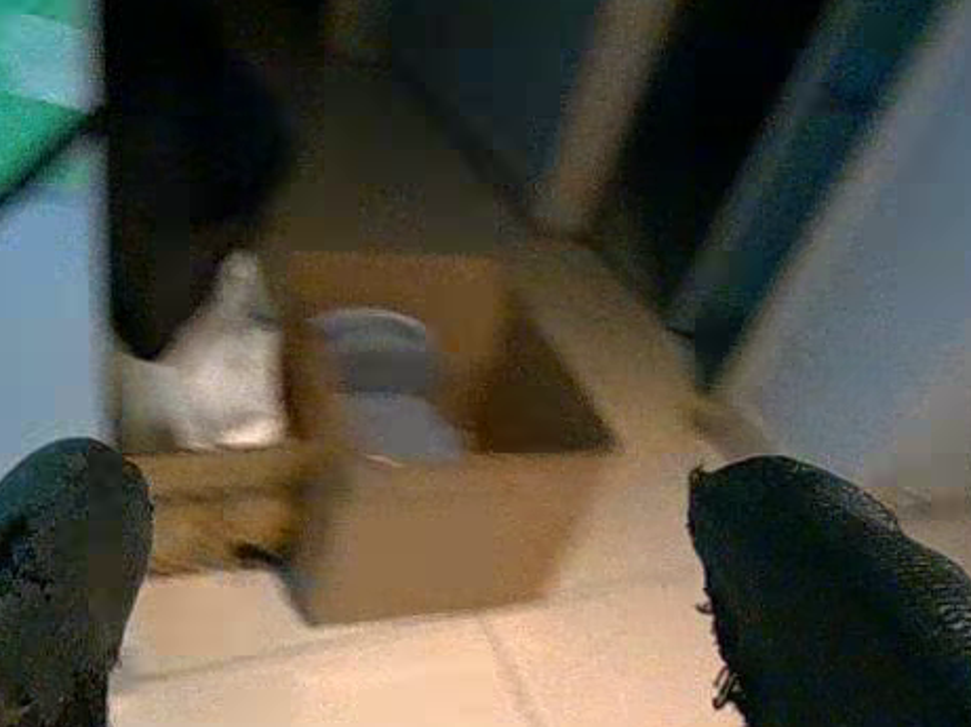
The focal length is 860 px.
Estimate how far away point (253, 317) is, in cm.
98.2
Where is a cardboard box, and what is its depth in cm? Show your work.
Pixel: (397, 540)
Edges: (302, 438), (605, 429)
Size in the image = sqrt((605 - 302)^2 + (438 - 429)^2) = 303 px
Real size: about 32.6 cm
Distance = focal length * real size / size in the image = 860 * 32.6 / 303 = 92.5 cm
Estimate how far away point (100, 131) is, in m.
0.541
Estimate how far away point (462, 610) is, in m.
1.021
